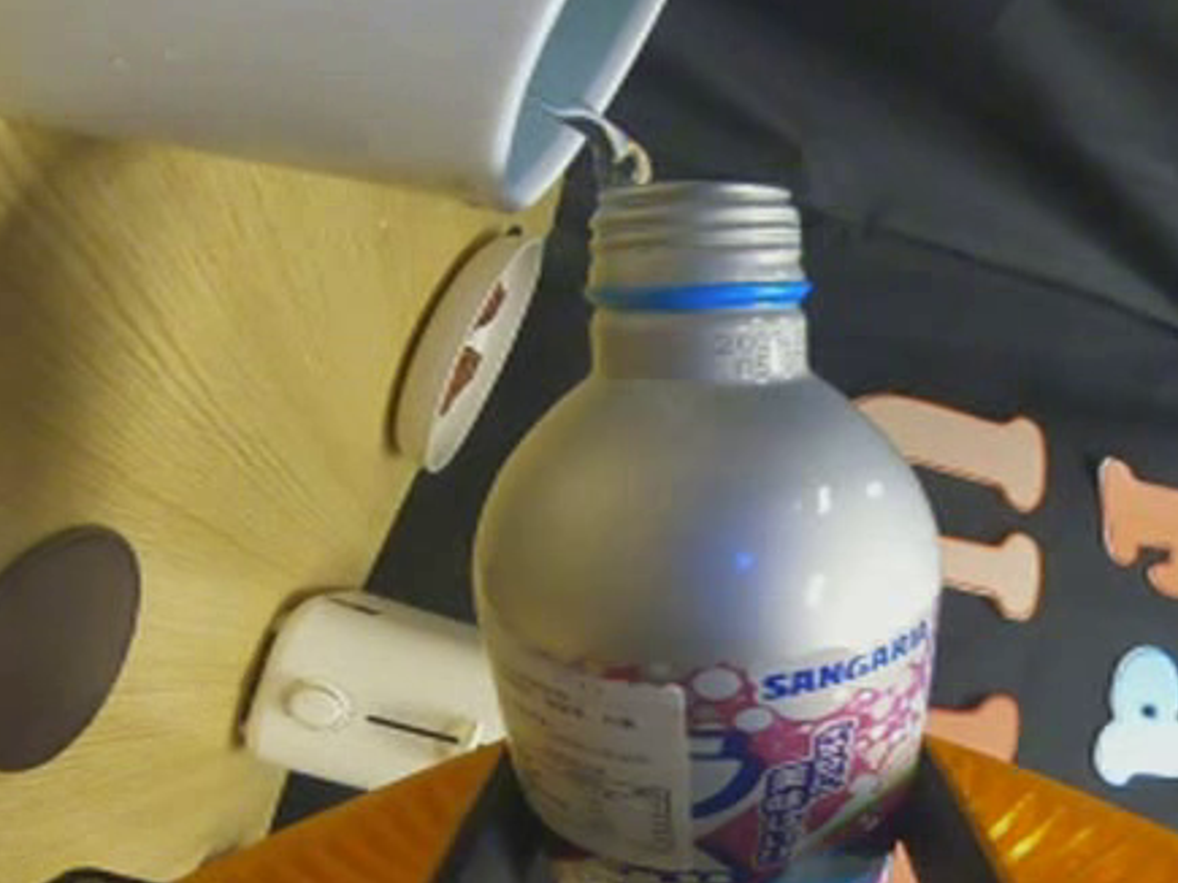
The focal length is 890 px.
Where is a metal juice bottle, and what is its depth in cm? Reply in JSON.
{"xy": [702, 518], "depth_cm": 10.0}
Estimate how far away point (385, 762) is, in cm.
45.8
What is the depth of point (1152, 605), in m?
0.939
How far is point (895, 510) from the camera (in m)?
0.110
